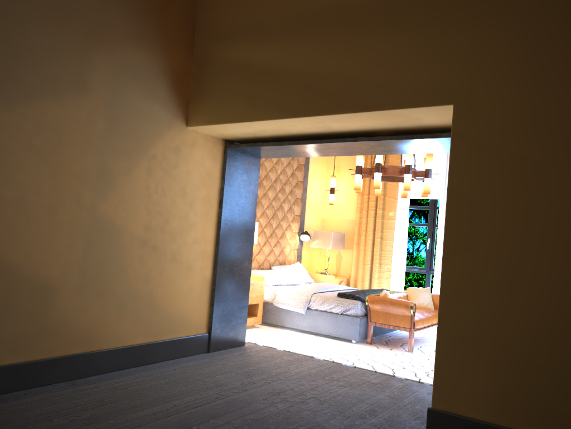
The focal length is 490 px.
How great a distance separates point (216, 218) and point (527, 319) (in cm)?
311

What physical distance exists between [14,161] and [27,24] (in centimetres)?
94

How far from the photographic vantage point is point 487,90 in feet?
10.5

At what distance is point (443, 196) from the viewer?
8.00m

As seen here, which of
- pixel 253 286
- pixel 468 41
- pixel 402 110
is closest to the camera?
pixel 468 41

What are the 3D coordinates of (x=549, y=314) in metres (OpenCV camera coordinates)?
(1.55, 0.53, 2.90)

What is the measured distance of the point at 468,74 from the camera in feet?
10.7

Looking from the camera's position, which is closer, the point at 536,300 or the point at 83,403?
the point at 536,300

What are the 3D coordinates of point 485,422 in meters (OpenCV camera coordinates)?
(1.23, 1.21, 3.04)

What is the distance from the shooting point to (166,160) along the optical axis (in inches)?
177

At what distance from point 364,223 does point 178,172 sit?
4.65 metres

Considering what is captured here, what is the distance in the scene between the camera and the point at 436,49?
11.1 ft

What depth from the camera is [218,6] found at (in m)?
4.58

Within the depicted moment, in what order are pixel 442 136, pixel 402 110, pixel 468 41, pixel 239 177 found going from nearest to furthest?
pixel 468 41 → pixel 402 110 → pixel 442 136 → pixel 239 177

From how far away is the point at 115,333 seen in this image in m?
4.14

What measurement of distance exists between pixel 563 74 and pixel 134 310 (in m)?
3.65

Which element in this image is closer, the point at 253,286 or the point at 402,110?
the point at 402,110

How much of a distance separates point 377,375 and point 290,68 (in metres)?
2.92

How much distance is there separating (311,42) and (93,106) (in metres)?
1.79

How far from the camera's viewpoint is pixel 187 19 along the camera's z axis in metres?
4.63

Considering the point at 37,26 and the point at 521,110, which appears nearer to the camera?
the point at 521,110

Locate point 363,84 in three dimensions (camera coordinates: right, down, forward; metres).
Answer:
(0.58, -1.05, 3.68)

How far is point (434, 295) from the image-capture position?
23.6 ft
